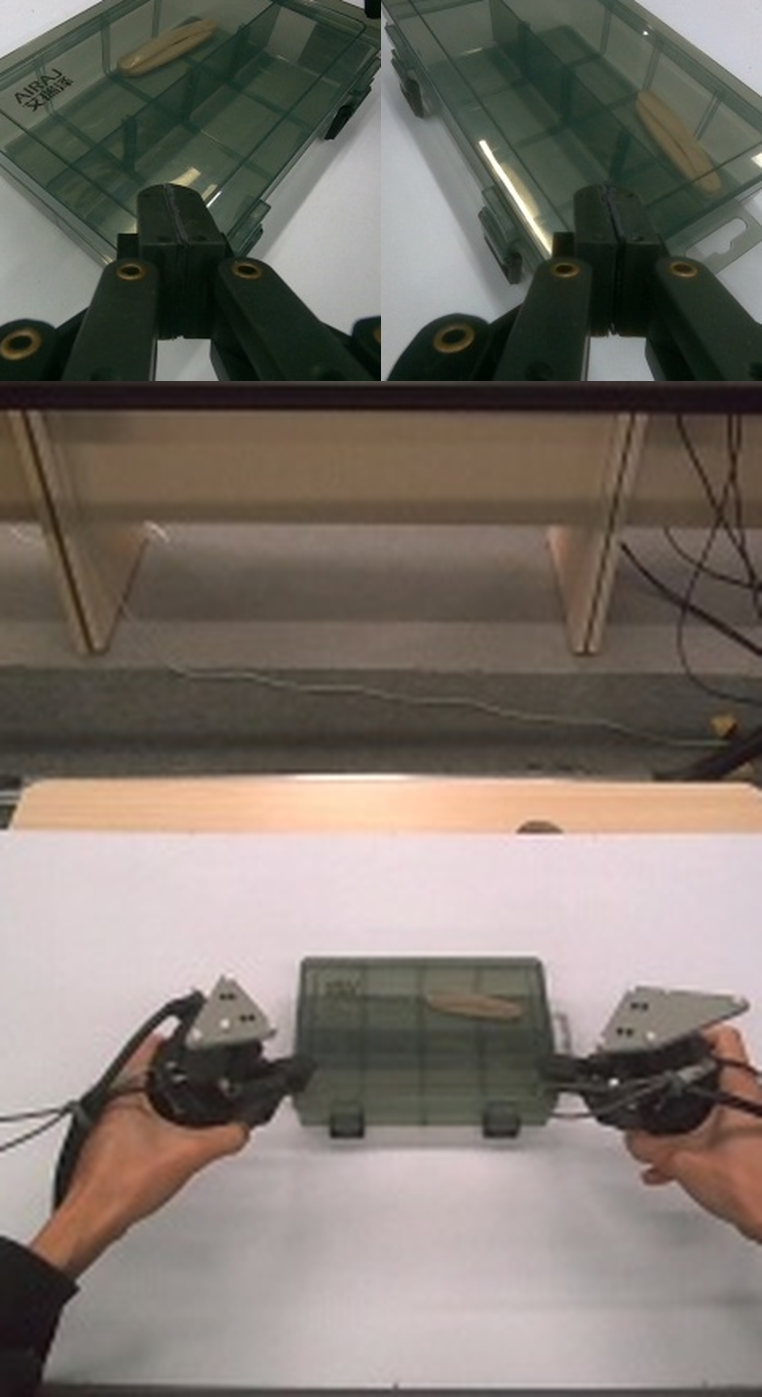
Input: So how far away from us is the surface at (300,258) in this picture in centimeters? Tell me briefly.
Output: The camera is 17.5 centimeters from the surface at (300,258).
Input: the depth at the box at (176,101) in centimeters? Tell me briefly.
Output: The depth is 24.1 centimeters.
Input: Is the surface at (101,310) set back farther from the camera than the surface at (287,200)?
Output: no
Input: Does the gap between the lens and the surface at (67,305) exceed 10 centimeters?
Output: yes
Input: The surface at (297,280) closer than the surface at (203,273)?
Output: no
